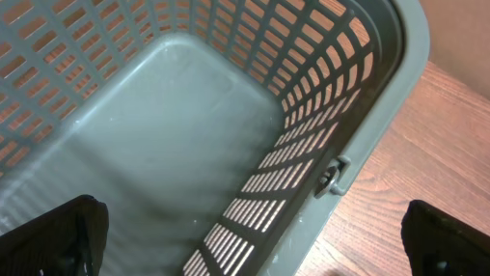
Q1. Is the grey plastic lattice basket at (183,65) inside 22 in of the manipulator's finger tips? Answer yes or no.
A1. yes

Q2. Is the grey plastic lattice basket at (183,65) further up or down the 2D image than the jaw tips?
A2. up

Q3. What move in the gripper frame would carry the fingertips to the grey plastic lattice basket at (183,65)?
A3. left by 4.0 in, down by 3.2 in and forward by 14.6 in

